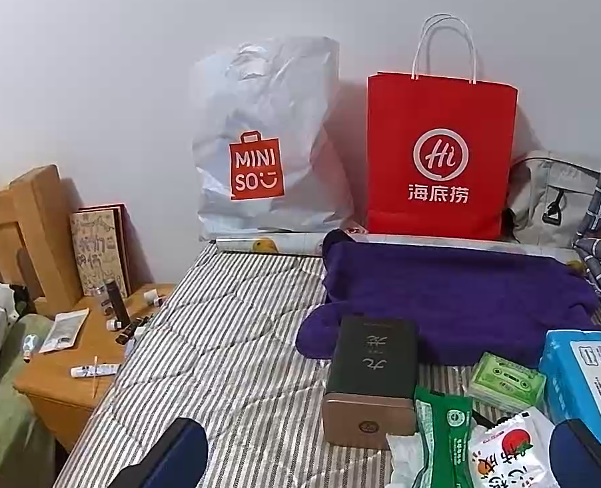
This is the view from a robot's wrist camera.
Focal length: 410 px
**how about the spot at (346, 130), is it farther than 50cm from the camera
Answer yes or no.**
yes

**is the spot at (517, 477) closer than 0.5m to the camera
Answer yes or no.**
yes

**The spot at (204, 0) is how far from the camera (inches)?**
Maybe 26.0in.

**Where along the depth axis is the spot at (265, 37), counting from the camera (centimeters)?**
Roughly 67.5cm.

